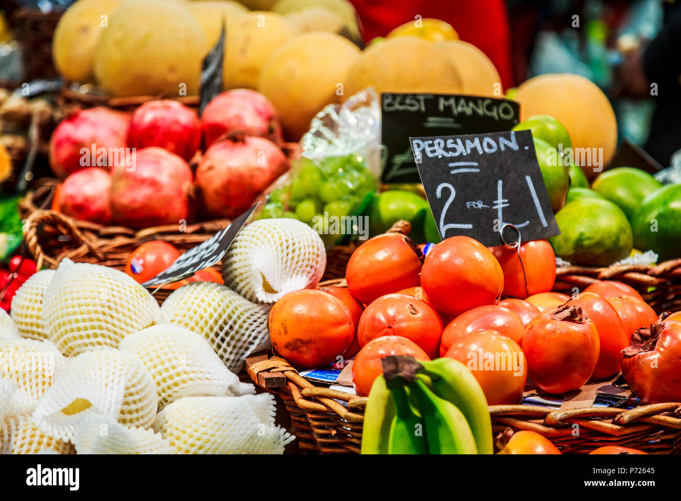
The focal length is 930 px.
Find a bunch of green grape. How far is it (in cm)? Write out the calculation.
Pixel: (322, 192)
Edges: (259, 216), (371, 174)
Span in pixels = sqrt((371 - 259)^2 + (216 - 174)^2) = 120 px
Physical span: about 14.5 cm
Distance from the camera = focal length * physical span / span in pixels = 930 * 14.5 / 120 = 112.4 cm
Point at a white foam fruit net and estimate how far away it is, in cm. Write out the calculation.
Pixel: (223, 426)
Edges: (154, 423), (293, 437)
Span in pixels = sqrt((293 - 154)^2 + (437 - 423)^2) = 140 px
Physical span: about 12.2 cm
Distance from the camera = focal length * physical span / span in pixels = 930 * 12.2 / 140 = 81.0 cm
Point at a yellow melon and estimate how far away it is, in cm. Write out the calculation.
Pixel: (404, 68)
Edges: (350, 68), (458, 69)
Span in pixels = sqrt((458 - 350)^2 + (69 - 68)^2) = 108 px
Physical span: about 15.4 cm
Distance from the camera = focal length * physical span / span in pixels = 930 * 15.4 / 108 = 132.6 cm
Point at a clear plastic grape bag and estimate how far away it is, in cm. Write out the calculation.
Pixel: (334, 170)
Edges: (310, 225), (371, 88)
Span in pixels = sqrt((371 - 310)^2 + (225 - 88)^2) = 150 px
Physical span: about 18.4 cm
Distance from the camera = focal length * physical span / span in pixels = 930 * 18.4 / 150 = 114.1 cm
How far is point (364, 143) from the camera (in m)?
1.183
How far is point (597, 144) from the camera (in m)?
1.362
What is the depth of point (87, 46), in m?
1.550
